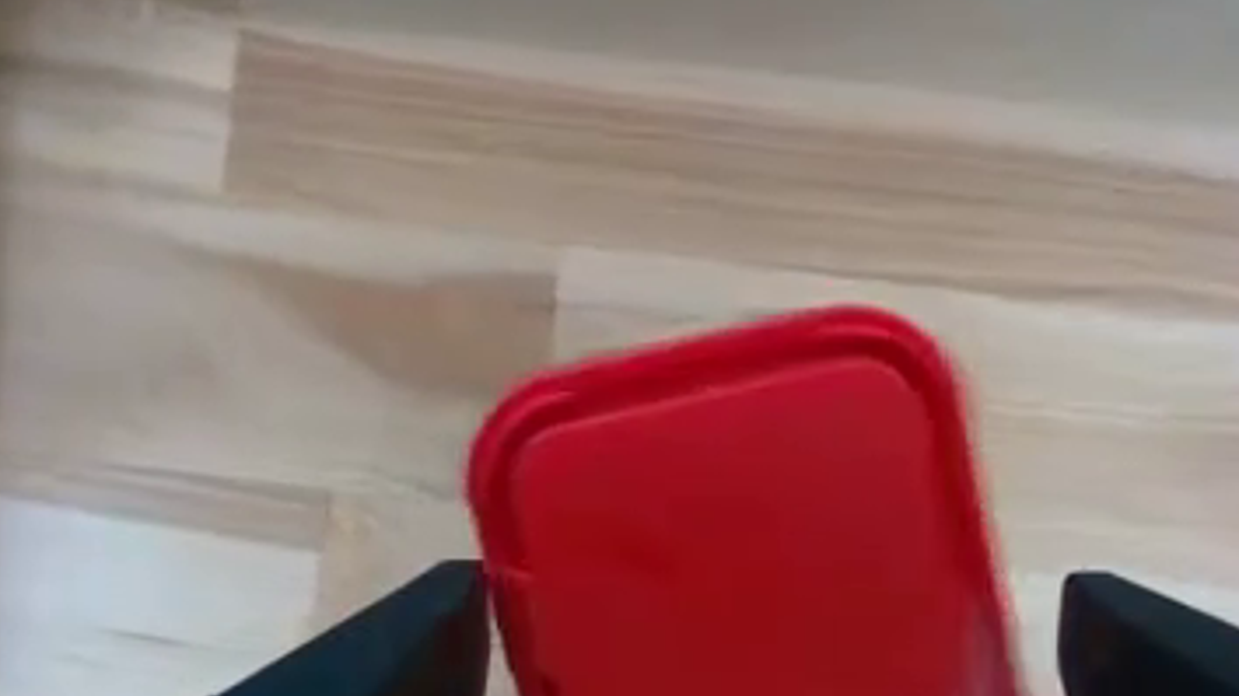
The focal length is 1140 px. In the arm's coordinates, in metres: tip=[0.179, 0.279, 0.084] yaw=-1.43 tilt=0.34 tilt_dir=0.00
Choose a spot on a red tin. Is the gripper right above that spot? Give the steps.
Red tin: at (750, 648)
Going straight down, the gripper lands at: (779, 614)
Gap right in the picture ≈ -0.003 m
Gap up in the picture ≈ -0.003 m
Picture right, in the arm's axes = (cos(yaw), sin(yaw)) = (cos(-1.43), sin(-1.43)) = (0.140, -0.990)
Picture up, in the arm's axes = (-sin(yaw), cos(yaw)) = (0.990, 0.140)
Move = gap right × picture right + gap up × picture up = -0.003 × (0.140, -0.990) + (-0.003) × (0.990, 0.140) = (-0.003, 0.003) m
New position = tip + move = (0.179, 0.279) + (-0.003, 0.003) = (0.176, 0.282) m
Length of the move = √((-0.003)² + 0.003²) = 0.004 m
Lined up (within 0.02 m)? 0.004 < 0.02, so yes
